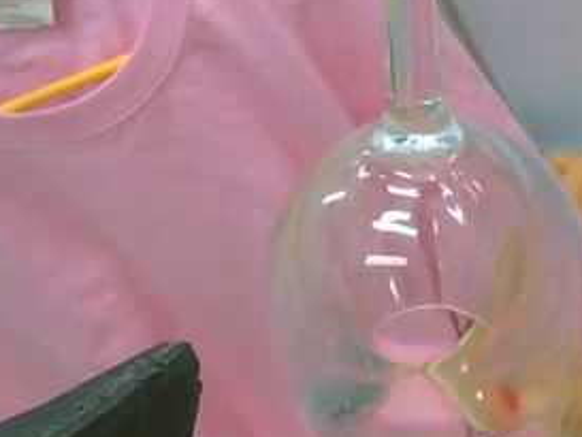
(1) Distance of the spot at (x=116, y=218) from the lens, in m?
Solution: About 0.472 metres.
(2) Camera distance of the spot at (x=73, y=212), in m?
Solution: About 0.470 metres from the camera.
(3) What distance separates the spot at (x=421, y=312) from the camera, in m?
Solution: The spot at (x=421, y=312) sits about 0.148 metres away.
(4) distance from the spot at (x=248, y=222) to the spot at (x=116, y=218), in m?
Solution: The distance is about 0.073 metres.
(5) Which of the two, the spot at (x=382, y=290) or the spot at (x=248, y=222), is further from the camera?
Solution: That's the spot at (x=248, y=222).
